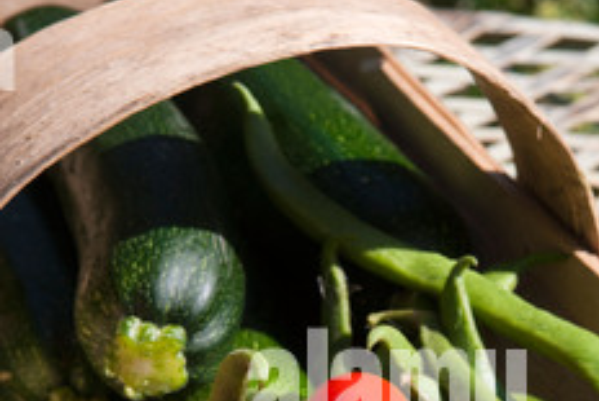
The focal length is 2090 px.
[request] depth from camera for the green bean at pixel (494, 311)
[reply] 744 millimeters
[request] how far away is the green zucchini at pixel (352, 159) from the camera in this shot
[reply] 823 millimeters
